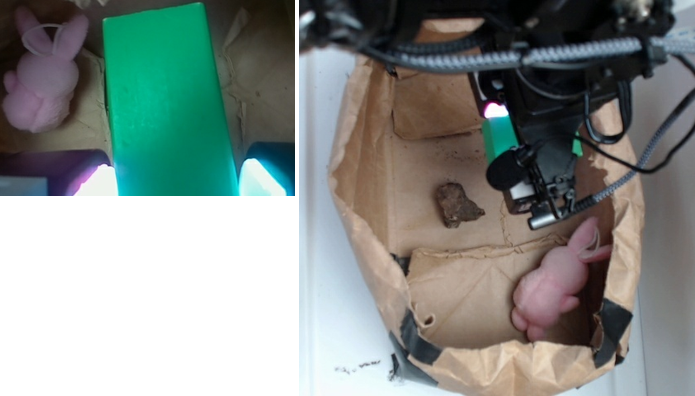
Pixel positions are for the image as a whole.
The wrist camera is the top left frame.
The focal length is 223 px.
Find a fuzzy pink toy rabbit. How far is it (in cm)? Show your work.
Pixel: (41, 80)
Edge pixels: (17, 66), (78, 77)
Size in the image = √((78 − 17)² + (77 − 66)²) = 62 px
Real size ≈ 3.8 cm
Distance = focal length × real size ÷ size in the image = 223 × 3.8 ÷ 62 = 13.7 cm
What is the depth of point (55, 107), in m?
0.149
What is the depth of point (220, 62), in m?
0.166
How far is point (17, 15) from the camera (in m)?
0.115
